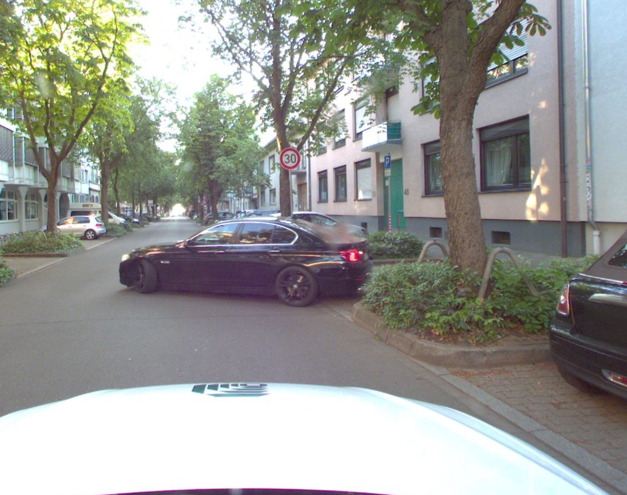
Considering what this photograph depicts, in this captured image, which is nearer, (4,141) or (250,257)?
(250,257)

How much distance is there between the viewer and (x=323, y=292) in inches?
298

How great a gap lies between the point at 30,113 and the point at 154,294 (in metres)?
12.8

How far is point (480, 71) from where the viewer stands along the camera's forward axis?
516cm

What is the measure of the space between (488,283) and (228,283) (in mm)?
4075

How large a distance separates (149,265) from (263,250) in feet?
7.57

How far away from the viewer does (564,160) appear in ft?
39.0

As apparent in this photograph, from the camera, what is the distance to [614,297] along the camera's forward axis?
3.72 m

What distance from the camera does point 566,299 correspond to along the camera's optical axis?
4.15 m

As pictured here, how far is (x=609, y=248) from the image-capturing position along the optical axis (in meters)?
4.10

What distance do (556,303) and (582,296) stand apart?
0.30 m

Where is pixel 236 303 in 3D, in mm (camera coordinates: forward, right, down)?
(7672, -1359, 921)

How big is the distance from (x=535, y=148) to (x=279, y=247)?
27.1ft

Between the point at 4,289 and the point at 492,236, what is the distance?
1308 centimetres

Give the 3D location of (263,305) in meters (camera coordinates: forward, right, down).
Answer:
(7.54, -0.88, 0.91)

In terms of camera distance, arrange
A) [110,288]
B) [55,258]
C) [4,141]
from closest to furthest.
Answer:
[110,288] → [55,258] → [4,141]

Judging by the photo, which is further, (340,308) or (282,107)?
(282,107)

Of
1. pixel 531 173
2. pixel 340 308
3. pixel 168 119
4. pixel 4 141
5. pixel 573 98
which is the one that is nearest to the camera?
pixel 340 308

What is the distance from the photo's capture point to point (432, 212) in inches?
684

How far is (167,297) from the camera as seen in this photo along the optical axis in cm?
802

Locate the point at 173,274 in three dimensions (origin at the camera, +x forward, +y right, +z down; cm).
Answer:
(819, -263, 50)

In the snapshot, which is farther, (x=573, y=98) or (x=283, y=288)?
(x=573, y=98)

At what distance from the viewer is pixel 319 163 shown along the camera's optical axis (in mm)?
29734
